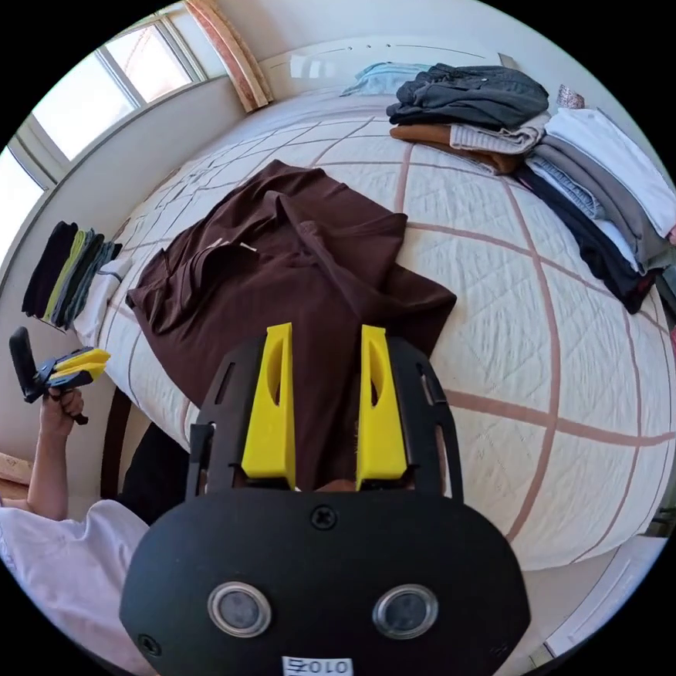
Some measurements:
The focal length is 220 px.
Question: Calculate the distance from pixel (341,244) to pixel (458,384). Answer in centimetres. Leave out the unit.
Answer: 16.5

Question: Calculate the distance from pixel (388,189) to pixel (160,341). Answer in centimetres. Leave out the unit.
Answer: 35.1

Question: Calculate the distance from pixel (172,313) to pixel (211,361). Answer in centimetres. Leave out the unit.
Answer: 10.1

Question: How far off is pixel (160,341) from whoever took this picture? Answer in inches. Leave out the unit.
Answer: 8.6

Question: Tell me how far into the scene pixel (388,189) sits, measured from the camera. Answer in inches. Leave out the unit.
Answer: 9.8

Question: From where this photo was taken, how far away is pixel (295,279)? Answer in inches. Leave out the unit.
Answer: 7.8

